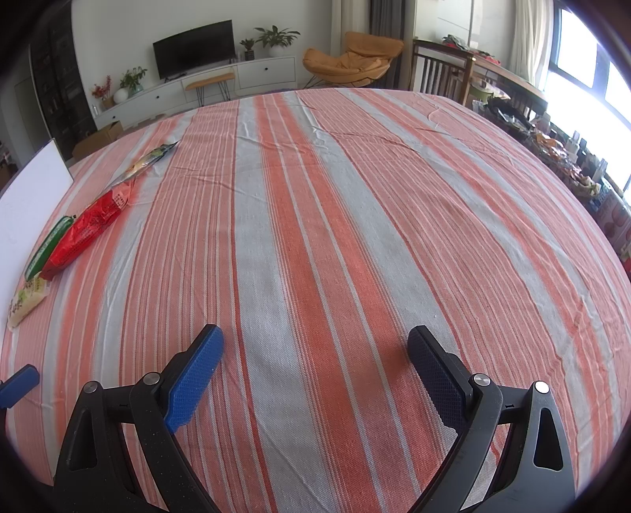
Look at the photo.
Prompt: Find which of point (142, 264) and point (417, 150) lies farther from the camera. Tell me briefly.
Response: Between point (142, 264) and point (417, 150), the more distant from the lens is point (417, 150).

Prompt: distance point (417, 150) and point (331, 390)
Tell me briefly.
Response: Measured in 3D, the distance from point (417, 150) to point (331, 390) is 24.7 centimeters.

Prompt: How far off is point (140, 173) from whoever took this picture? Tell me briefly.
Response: From where the picture was taken, point (140, 173) is about 22.0 centimeters away.

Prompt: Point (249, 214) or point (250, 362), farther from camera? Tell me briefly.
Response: Of point (249, 214) and point (250, 362), the camera is farther from point (249, 214).

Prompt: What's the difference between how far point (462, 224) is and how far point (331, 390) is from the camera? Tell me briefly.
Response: Along the optical axis, point (462, 224) is offset behind point (331, 390) by 6.2 centimeters.

